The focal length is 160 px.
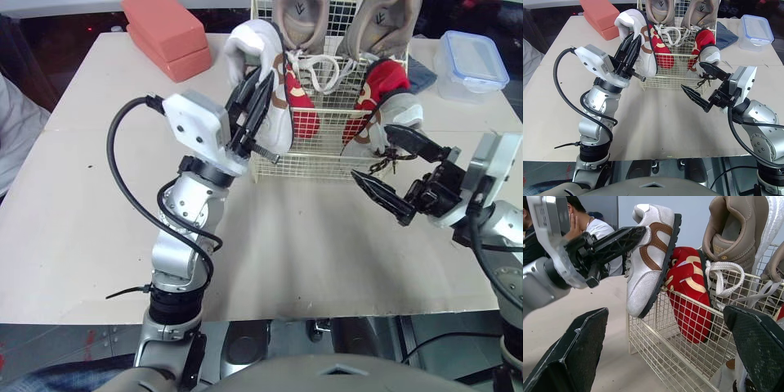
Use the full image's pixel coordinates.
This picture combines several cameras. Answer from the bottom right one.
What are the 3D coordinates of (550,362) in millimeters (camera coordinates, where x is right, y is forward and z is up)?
(-36, 55, -23)

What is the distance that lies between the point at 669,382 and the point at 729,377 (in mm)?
134

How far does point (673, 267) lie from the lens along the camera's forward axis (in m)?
0.237

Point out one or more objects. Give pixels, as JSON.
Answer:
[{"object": "person", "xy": [592, 228]}]

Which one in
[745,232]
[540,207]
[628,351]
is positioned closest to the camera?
[540,207]

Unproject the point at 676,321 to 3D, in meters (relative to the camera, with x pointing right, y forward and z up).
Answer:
(0.037, 0.258, -0.042)

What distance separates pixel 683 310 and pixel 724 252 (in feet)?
0.341

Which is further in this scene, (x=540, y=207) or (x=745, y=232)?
(x=745, y=232)

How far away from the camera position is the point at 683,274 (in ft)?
0.769

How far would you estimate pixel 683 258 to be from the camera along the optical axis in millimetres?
237

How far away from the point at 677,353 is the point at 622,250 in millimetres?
167

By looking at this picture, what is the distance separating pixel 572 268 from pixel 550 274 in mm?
33

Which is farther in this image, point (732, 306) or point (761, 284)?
point (761, 284)

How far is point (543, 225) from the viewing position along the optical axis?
0.540 feet

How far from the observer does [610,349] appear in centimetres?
31.5

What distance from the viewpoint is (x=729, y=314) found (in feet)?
0.307

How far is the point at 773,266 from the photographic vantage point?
183 millimetres

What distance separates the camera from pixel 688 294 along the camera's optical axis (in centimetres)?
23.8
